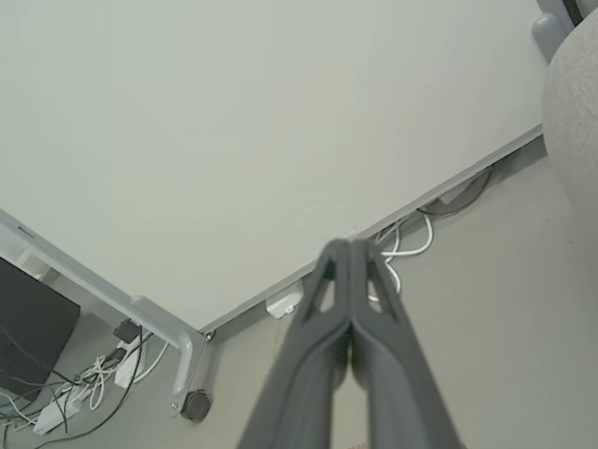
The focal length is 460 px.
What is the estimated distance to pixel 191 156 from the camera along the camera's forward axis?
816 mm

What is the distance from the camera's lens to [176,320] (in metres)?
1.091

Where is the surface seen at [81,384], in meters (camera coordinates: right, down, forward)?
(-0.723, 0.534, 1.582)

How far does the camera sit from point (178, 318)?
1.093 meters

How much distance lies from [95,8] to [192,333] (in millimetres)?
711

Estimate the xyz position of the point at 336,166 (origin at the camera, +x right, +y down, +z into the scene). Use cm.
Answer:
(6.6, -10.4, 80.7)

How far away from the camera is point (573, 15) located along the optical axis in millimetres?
626

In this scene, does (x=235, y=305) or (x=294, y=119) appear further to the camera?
(x=235, y=305)

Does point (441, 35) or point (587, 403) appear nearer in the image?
point (587, 403)

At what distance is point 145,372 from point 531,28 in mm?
1292

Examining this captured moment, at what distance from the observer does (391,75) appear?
69.7cm

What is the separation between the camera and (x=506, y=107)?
0.713 metres

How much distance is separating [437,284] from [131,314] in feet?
2.288

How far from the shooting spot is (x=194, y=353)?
1.080 meters

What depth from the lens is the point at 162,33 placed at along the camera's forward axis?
691 millimetres

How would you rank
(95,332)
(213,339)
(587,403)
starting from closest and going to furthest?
(587,403) → (213,339) → (95,332)

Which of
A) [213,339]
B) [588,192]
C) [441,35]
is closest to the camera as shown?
[588,192]

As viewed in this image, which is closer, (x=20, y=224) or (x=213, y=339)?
(x=20, y=224)

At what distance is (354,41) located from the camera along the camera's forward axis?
0.671 m

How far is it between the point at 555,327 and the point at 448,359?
16.4cm

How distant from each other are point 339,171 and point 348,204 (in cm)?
7.5

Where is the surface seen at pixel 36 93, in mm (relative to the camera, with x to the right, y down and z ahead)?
(-416, -210, 766)

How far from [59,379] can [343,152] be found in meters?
1.642
